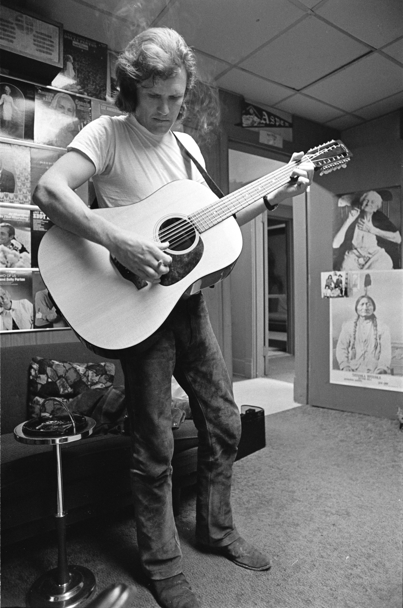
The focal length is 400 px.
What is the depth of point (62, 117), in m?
1.574
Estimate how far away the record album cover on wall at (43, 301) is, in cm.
166.2
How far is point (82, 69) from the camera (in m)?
1.342
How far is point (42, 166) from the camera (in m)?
1.572
